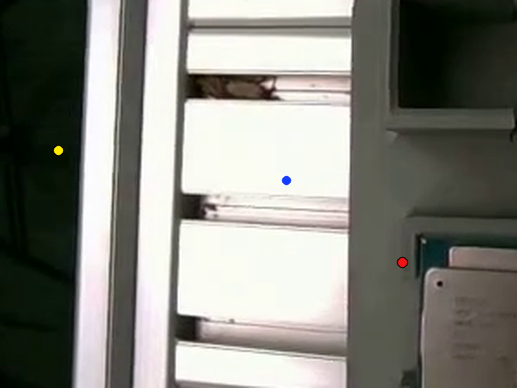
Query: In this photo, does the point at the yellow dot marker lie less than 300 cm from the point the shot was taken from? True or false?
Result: true
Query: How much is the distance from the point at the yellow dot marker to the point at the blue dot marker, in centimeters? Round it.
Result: about 95 cm
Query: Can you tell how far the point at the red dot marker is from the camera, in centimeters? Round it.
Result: about 19 cm
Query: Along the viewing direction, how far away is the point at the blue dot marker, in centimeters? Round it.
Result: about 21 cm
